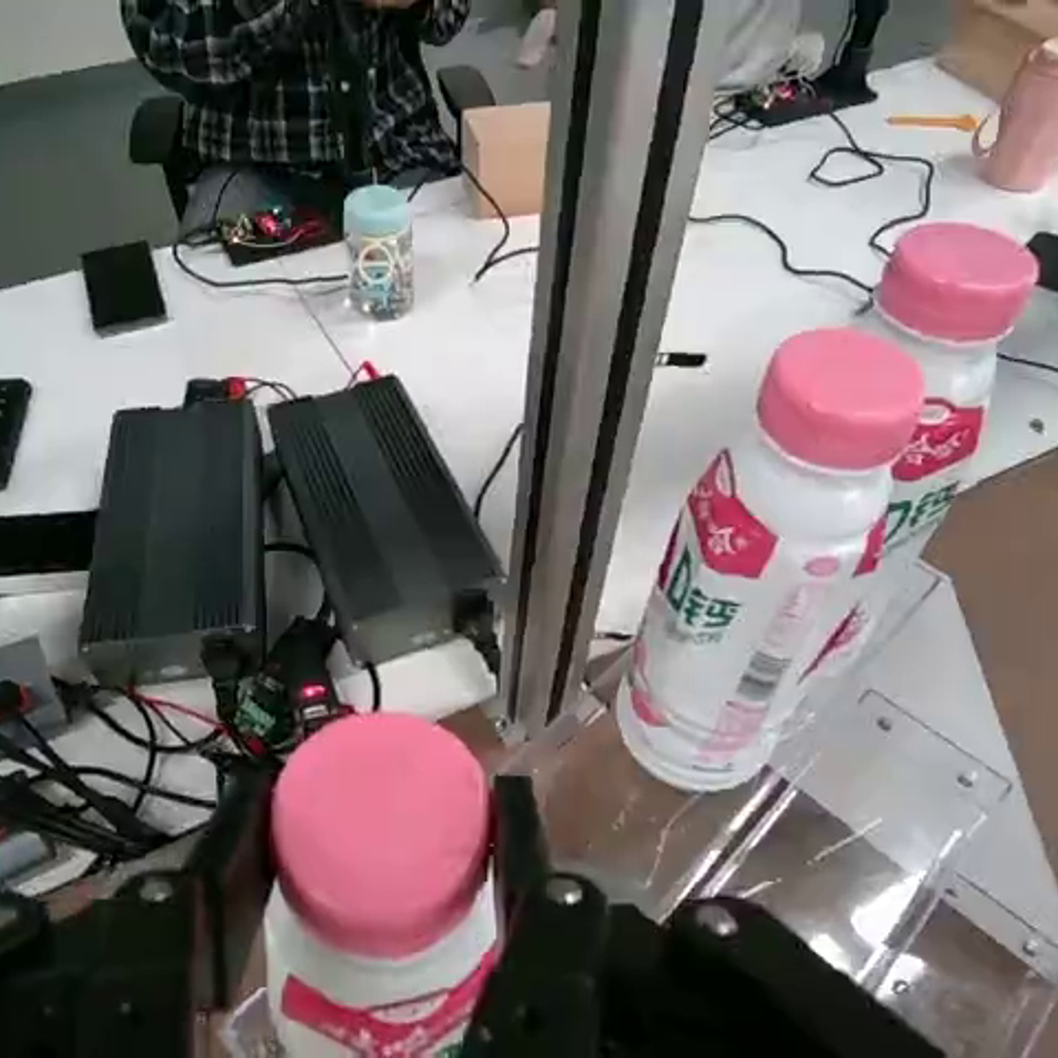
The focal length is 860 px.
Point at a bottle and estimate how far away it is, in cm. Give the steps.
Location: (783, 516)
Endpoints: (683, 510), (850, 601)
Apparent span = √((850 - 683)² + (601 - 510)²) = 190 px
Physical span ≈ 5.7 cm
Depth = focal length × physical span / apparent span = 860 × 5.7 / 190 = 25.8 cm
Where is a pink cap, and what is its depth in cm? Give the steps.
Location: (380, 810)
Endpoints: (380, 715), (380, 955)
Apparent span = 955 - 715 = 240 px
Physical span ≈ 3.8 cm
Depth = focal length × physical span / apparent span = 860 × 3.8 / 240 = 13.6 cm
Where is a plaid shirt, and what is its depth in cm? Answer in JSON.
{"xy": [258, 76], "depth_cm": 151.9}
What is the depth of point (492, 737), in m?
0.585
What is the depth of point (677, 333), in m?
0.900
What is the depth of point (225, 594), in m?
0.600
